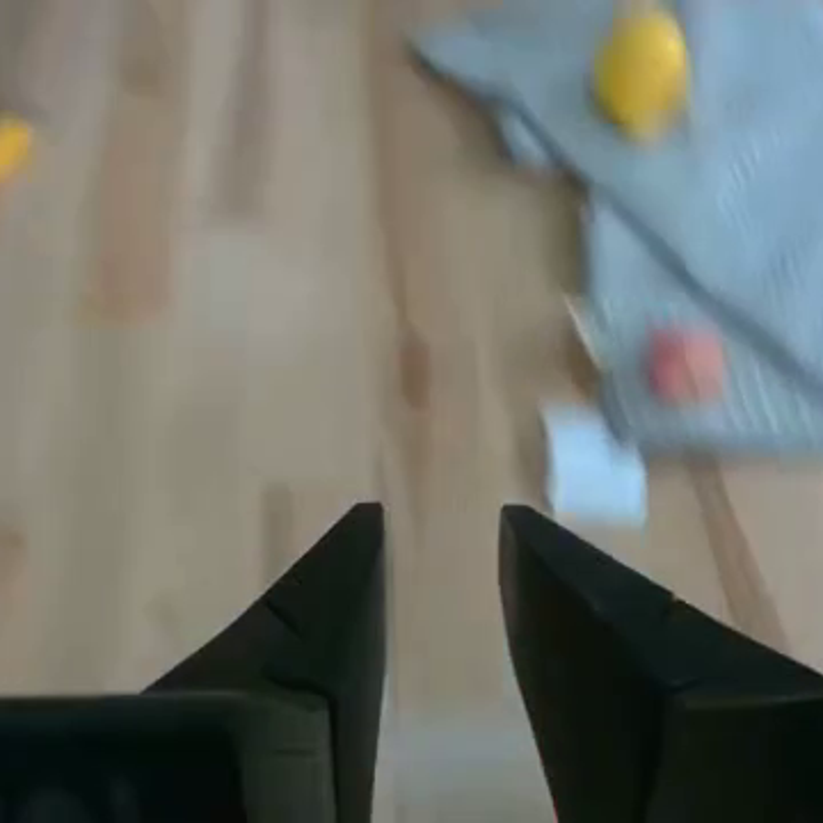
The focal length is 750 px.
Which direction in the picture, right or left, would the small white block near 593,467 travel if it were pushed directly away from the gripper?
right

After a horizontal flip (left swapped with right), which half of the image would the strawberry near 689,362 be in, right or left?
left

